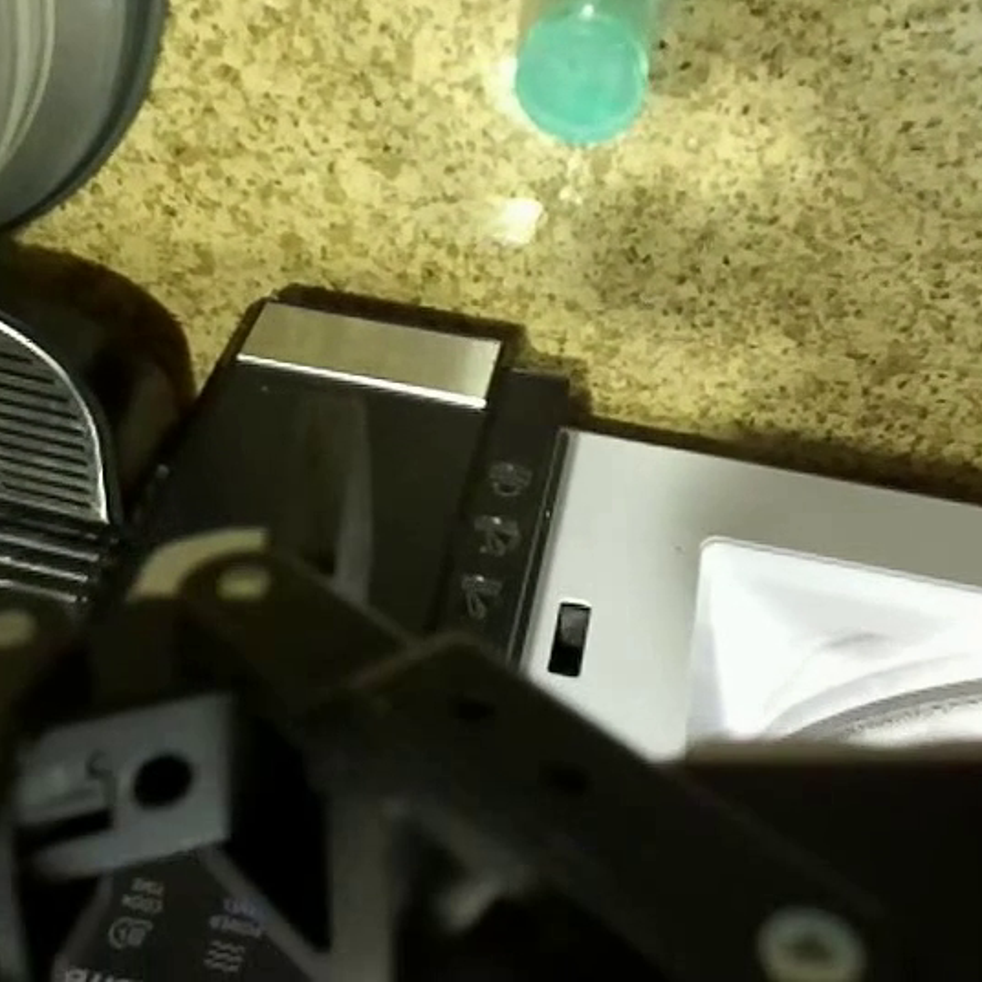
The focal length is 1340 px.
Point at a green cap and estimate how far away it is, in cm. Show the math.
Location: (581, 72)
Edge pixels: (570, 144), (593, 3)
Size in pixels = √((593 - 570)² + (144 - 3)²) = 143 px
Physical size ≈ 2.4 cm
Distance from the camera = focal length · physical size / size in pixels = 1340 · 2.4 / 143 = 22.5 cm
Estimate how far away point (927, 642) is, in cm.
38.2
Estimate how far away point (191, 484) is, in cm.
33.9
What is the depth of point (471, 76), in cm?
36.2
